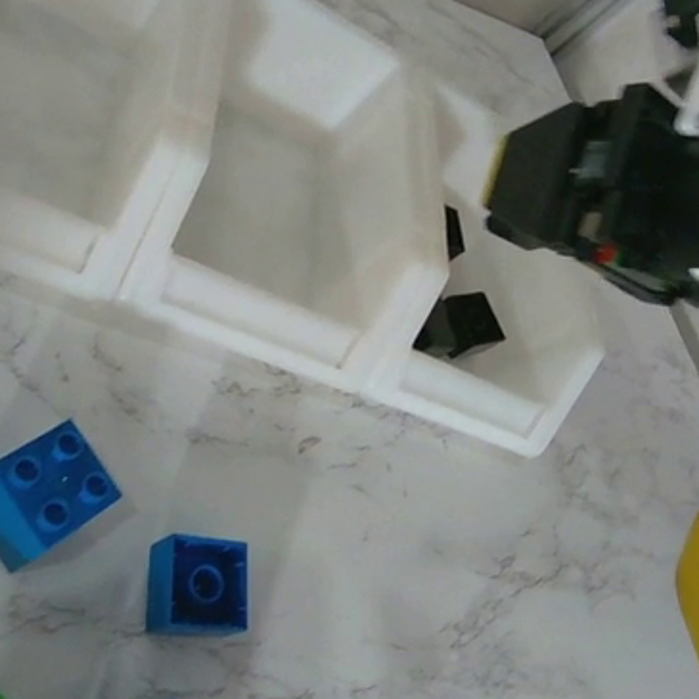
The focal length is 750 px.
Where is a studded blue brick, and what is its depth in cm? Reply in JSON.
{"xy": [33, 496], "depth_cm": 23.1}
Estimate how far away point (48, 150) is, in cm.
34.0
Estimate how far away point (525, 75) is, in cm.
68.7
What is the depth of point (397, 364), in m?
0.345
